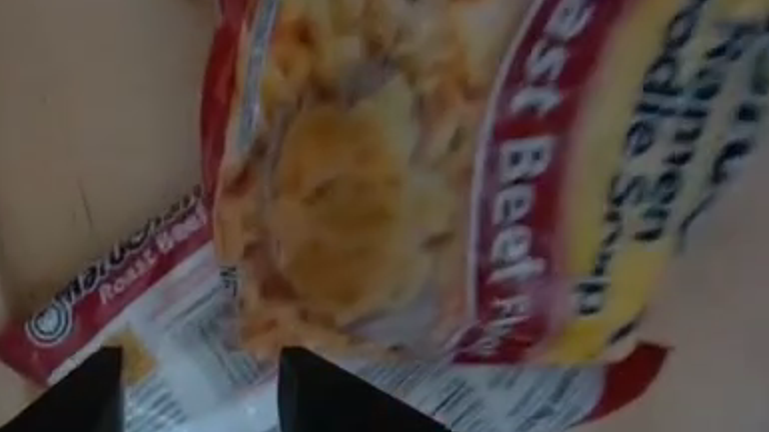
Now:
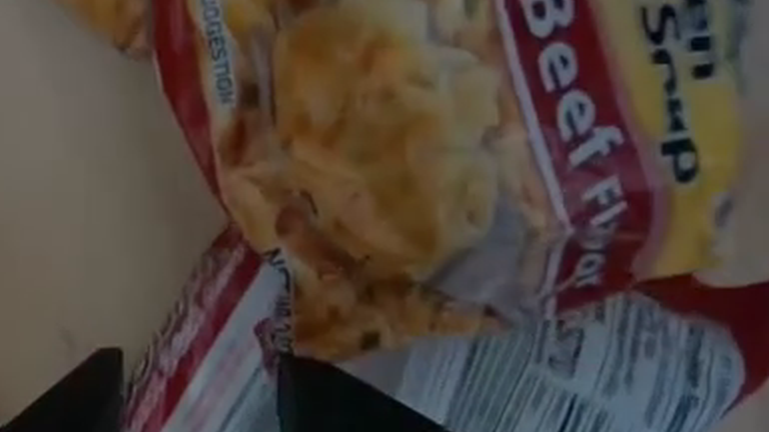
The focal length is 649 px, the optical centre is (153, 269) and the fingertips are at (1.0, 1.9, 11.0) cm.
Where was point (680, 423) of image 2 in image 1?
[530, 425]
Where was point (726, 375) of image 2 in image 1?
[580, 403]
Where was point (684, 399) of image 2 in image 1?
[542, 409]
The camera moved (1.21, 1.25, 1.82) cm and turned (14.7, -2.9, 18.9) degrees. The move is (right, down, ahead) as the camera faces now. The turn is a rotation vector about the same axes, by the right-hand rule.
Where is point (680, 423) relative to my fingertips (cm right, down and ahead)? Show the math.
In image 1: (530, 425)
Lens distortion: small
With the camera's turn undone = (530, 425) rotated by (-14.7, 2.9, -18.9) degrees = (669, 464)
Shift in y = 464 − 423 = 41 px
Pixels from centre = 464 − 269 = 195 px
Depth = (focal length × move down − pixels from centre × move ahead) / shift = (649 × 1.25 − 195 × 1.82) / 41 = (811.25 − 354.9) / 41 = 456.35 / 41 = 11.1 cm
Right of the camera = (x − centre x) × depth / focal length = (680 − 153) × 11.1 / 649 = 9.0 cm
Down from the camera = (y − centre y) × depth / focal length = (423 − 269) × 11.1 / 649 = 2.6 cm
Offset = (right, down, depth) − fingertips = (9.0, 2.6, 11.1) − (1.0, 1.9, 11.0) = (8.0, 0.7, 0.1) cm
Is that point where the fingertips would close? no
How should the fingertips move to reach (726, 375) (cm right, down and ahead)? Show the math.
In image 1: (580, 403)
Lens distortion: small
With the camera's turn undone = (580, 403) rotated by (-14.7, 2.9, -18.9) degrees = (709, 422)
Shift in y = 422 − 375 = 47 px
Pixels from centre = 422 − 269 = 153 px
Depth = (focal length × move down − pixels from centre × move ahead) / shift = (649 × 1.25 − 153 × 1.82) / 47 = (811.25 − 278.46) / 47 = 532.79 / 47 = 11.3 cm
Right of the camera = (x − centre x) × depth / focal length = (726 − 153) × 11.3 / 649 = 10.0 cm
Down from the camera = (y − centre y) × depth / focal length = (375 − 269) × 11.3 / 649 = 1.8 cm
Offset = (right, down, depth) − fingertips = (10.0, 1.8, 11.3) − (1.0, 1.9, 11.0) = (9.0, -0.1, 0.3) cm
Is that point where the fingertips would close? no
